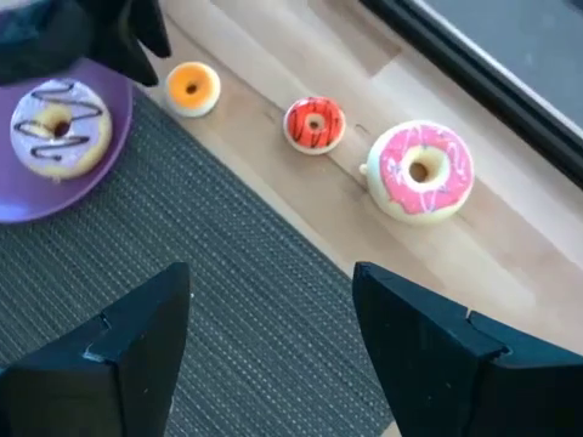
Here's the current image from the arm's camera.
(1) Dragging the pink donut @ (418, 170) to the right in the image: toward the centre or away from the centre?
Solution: Away from the centre.
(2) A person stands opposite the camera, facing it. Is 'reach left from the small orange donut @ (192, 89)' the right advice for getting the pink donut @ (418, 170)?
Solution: Yes.
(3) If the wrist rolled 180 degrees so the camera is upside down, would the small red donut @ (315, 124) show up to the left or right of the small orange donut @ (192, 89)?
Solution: Left.
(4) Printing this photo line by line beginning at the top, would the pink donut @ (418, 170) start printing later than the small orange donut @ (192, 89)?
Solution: Yes.
